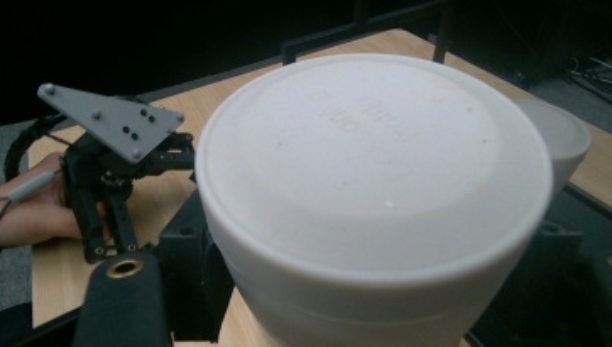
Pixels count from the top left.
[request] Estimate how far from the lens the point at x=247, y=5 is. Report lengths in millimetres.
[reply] 1155 millimetres
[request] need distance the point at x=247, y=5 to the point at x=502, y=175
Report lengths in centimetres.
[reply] 123.4 centimetres
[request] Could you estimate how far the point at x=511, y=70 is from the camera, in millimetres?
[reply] 1584 millimetres
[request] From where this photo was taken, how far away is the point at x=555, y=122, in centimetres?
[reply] 18.8 centimetres
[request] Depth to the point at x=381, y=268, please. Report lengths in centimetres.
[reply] 5.2 centimetres
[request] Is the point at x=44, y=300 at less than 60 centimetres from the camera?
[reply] yep
